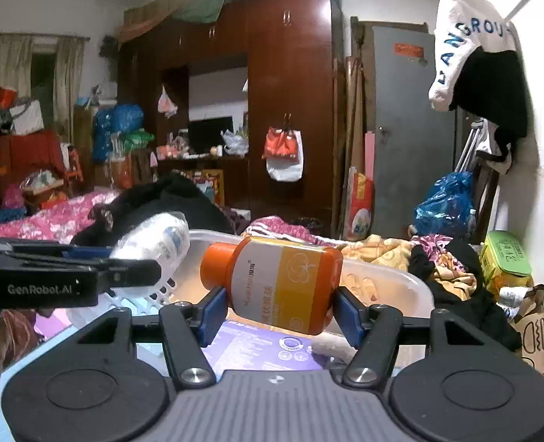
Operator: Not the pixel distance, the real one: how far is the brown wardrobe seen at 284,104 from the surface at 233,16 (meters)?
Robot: About 1.046 m.
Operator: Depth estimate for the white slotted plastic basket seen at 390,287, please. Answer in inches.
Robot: Maybe 9.1 in.
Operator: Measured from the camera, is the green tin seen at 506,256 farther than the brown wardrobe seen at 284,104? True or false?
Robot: false
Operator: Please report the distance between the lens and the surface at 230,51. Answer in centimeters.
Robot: Estimated at 223.8 cm.
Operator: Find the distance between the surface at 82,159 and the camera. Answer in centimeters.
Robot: It's roughly 281.0 cm from the lens.
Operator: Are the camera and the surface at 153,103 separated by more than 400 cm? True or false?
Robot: false
